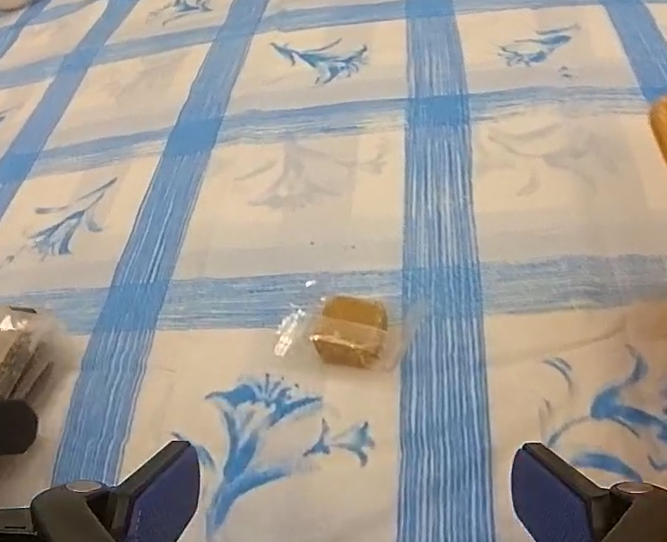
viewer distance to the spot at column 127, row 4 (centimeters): 49
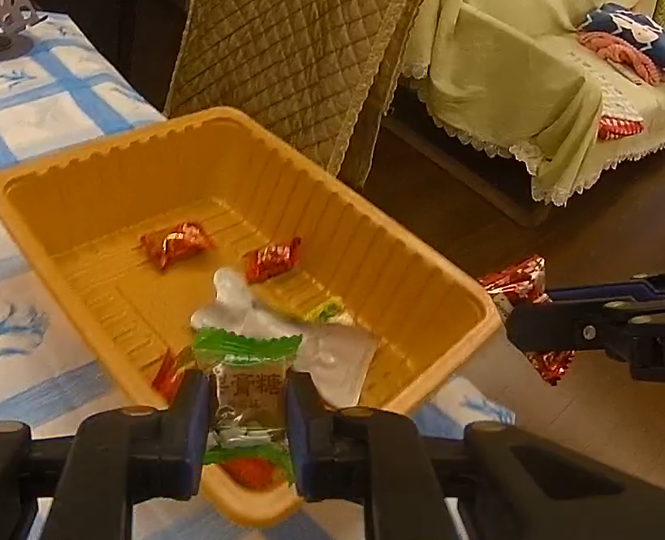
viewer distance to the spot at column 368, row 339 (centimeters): 38
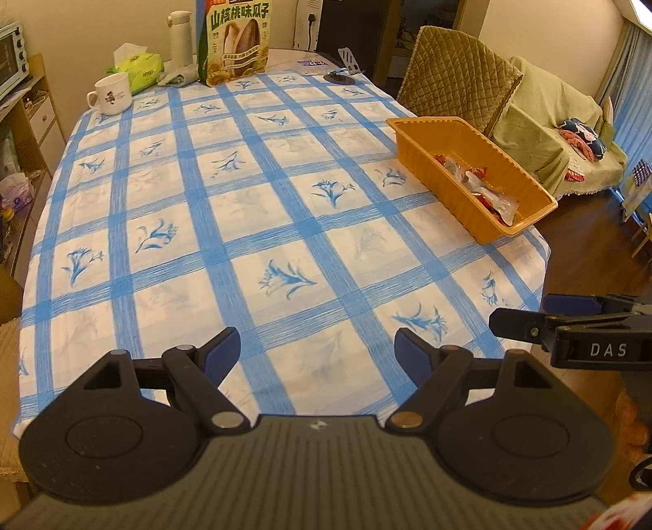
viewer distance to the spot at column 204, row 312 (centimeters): 29
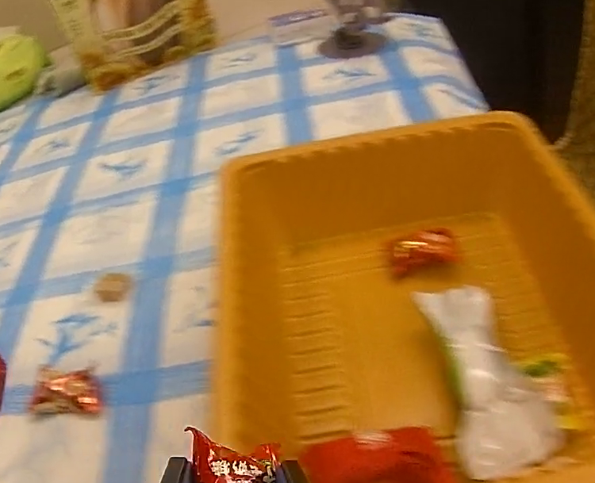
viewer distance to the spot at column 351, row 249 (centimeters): 41
